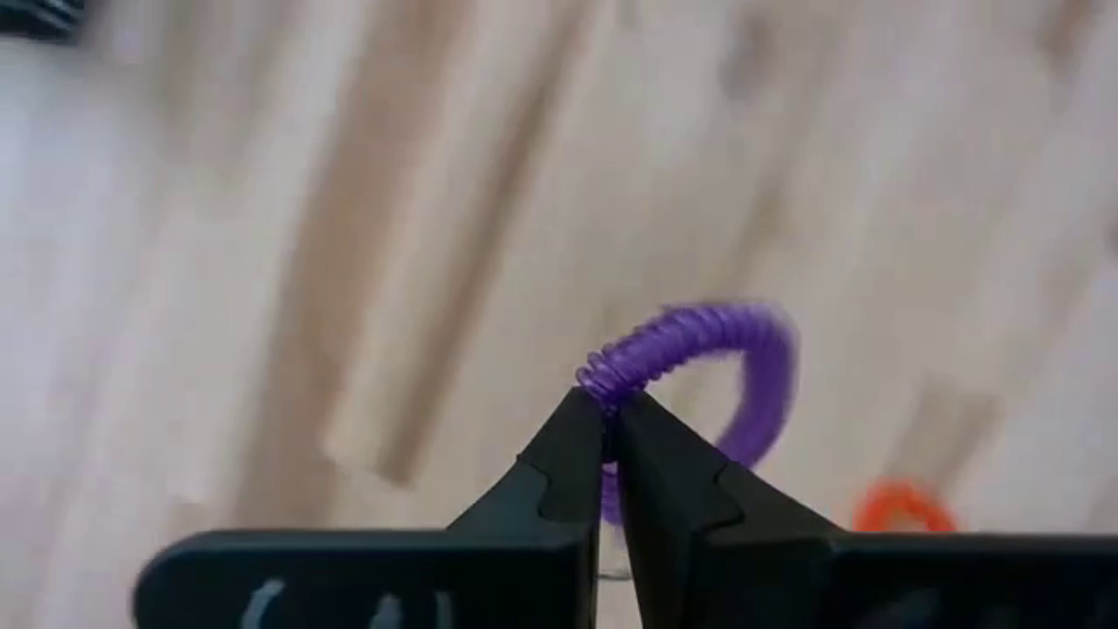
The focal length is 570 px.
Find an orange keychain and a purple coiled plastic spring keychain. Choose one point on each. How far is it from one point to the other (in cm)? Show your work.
Orange keychain: pixel (895, 505), depth ≈ 23.8 cm
Purple coiled plastic spring keychain: pixel (692, 331), depth ≈ 10.8 cm
Gap across the image ≈ 13.9 cm
Depth gap = 23.8 − 10.8 = 13.0 cm
Distance = √(gap across the image² + depth gap²) = √(13.9² + 13.0²) = 19.0 cm
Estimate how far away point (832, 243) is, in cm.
23.1
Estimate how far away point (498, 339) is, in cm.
24.4
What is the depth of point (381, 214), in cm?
24.3
